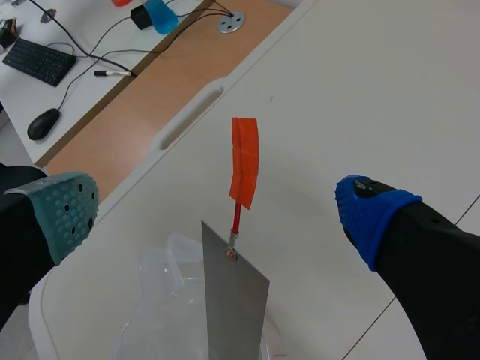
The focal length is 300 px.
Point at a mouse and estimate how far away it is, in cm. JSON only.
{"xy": [43, 123], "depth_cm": 79.3}
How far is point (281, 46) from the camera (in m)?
0.348
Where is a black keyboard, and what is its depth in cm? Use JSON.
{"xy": [40, 61], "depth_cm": 96.5}
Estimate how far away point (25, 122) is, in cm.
86.0
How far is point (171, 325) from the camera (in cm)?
25.6
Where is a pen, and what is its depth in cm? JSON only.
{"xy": [114, 73], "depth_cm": 80.8}
